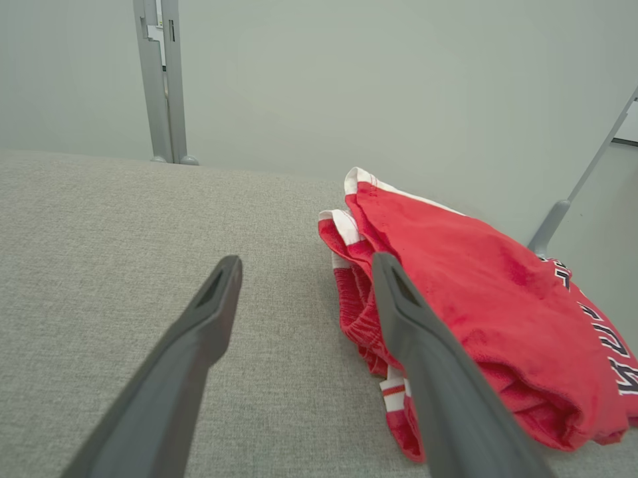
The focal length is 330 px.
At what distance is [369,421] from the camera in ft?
0.60

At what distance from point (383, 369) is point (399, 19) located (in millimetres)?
649

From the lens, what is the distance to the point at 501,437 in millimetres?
57

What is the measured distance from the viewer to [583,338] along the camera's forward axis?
0.635ft

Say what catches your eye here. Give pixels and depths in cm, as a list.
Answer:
- slanted metal leg (549, 228): 91.5 cm
- garment (488, 312): 18.8 cm

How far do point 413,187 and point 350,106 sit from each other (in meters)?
0.26

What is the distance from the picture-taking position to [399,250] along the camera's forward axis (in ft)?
0.60

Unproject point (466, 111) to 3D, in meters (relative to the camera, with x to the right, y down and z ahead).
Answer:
(0.318, -0.276, 0.725)

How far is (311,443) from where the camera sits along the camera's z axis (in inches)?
6.58

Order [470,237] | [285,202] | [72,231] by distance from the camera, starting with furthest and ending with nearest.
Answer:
1. [285,202]
2. [72,231]
3. [470,237]

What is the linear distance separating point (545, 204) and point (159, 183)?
37.01 inches

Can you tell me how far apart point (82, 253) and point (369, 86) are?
2.023 ft

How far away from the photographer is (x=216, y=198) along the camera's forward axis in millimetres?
338

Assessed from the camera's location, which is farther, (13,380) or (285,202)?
(285,202)

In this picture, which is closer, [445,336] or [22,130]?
[445,336]

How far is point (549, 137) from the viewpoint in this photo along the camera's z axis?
77.7 centimetres

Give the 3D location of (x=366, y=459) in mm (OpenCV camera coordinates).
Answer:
(24, 113, 168)

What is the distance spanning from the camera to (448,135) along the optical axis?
753 millimetres
